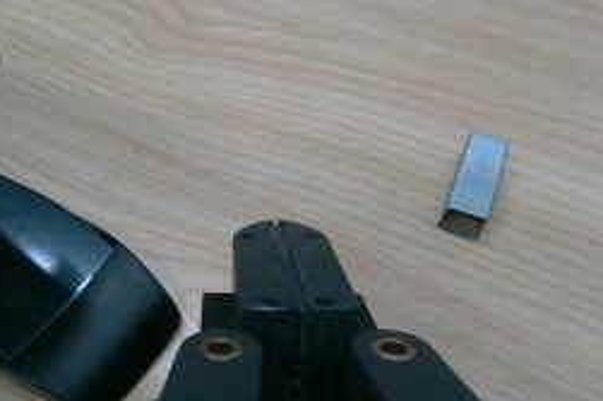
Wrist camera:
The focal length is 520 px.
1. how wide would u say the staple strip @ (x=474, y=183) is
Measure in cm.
1.3
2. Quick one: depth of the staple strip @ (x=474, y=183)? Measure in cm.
16.3
